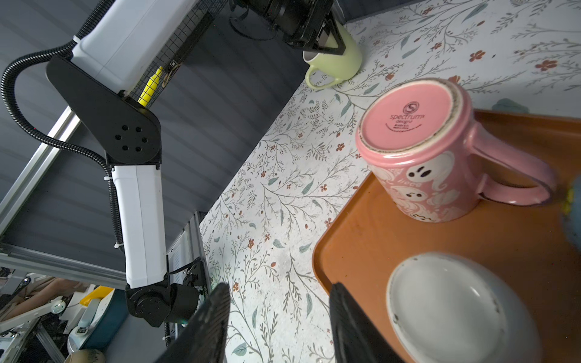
> For someone behind the camera facing the same way, is the pink mug at (418,157) on their left-hand side?
no
> Moving your eyes downward from the top of the picture, which do you hit first: the pink mug at (418,157) or the white mug at (446,302)?
the pink mug
> Swinging the camera right or left would put the pink mug at (418,157) closer to the centre of view. Which is it?
right
> Rejecting the object shown lower in the frame, which of the white mug at (446,302) or the green mug at (343,60) would be chosen?
the green mug
> If the screen darkens row by row starting at the top, which of the pink mug at (418,157) or the green mug at (343,60) goes dark first?
the green mug
